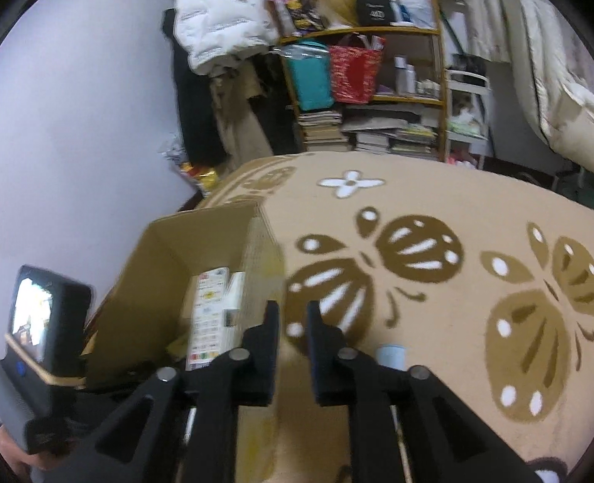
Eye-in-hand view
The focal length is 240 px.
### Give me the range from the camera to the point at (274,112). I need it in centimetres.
106.1 cm from the camera.

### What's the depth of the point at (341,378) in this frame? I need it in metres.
About 0.066 m from the camera.

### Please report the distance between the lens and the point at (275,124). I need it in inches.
Its depth is about 42.6 in.

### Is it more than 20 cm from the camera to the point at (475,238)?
yes

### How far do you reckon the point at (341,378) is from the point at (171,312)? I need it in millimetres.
About 257 mm, straight-line.

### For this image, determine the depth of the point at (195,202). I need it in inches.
About 50.2 in from the camera.

